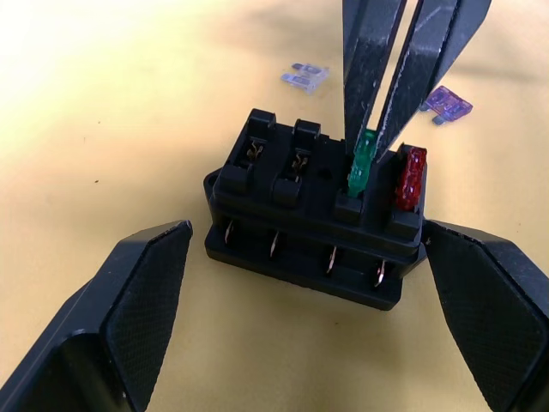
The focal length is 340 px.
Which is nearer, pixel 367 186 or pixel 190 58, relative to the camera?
pixel 367 186

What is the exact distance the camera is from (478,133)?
0.518ft

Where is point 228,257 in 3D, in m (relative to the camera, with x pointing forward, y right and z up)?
(0.110, -0.014, -0.019)

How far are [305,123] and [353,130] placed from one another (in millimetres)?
17

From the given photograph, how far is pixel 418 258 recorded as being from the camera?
0.103m

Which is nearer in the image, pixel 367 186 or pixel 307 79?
pixel 367 186

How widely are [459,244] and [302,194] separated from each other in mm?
43

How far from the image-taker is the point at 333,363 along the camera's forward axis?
10.1 centimetres

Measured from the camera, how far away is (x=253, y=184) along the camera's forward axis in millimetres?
98

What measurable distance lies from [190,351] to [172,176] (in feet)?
0.223

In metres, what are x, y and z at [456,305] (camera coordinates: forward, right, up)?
(0.082, 0.046, -0.026)

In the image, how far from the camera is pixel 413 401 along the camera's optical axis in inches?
3.64

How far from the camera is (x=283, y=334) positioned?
0.346 feet

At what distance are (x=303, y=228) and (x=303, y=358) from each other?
4.0 cm

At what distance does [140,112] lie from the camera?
0.511 ft

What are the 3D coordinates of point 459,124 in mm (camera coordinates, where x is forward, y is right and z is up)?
(161, 92, 38)

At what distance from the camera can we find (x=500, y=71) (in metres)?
0.183

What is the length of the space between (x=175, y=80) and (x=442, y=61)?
0.129 metres

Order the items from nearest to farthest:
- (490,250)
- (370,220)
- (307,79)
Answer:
(490,250), (370,220), (307,79)

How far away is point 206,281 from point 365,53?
85 millimetres

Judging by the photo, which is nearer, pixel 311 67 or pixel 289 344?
pixel 289 344

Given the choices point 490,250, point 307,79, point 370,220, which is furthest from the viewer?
point 307,79

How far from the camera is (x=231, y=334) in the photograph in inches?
4.08
